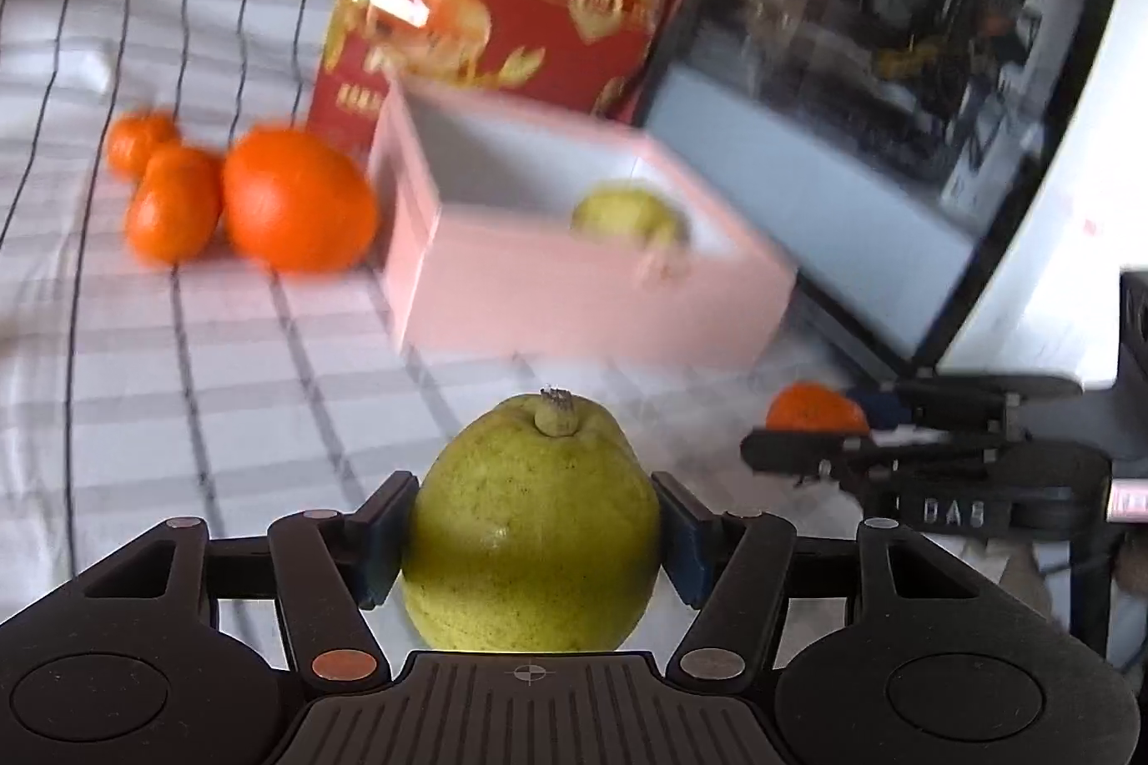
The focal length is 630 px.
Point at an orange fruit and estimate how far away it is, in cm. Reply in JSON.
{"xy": [300, 205], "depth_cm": 24.7}
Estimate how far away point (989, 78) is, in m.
0.387
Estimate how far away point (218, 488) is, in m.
0.181
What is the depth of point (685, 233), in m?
0.406
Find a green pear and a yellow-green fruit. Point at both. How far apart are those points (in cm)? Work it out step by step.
Green pear: pixel (620, 209), depth ≈ 35.6 cm
Yellow-green fruit: pixel (532, 548), depth ≈ 10.7 cm
Offset in the image plane ≈ 12.2 cm
Depth offset = 35.6 − 10.7 = 24.9 cm
Total distance = √(offset in the image plane² + depth offset²) = √(12.2² + 24.9²) = 27.7 cm
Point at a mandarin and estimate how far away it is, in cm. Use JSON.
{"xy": [138, 134], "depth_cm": 28.9}
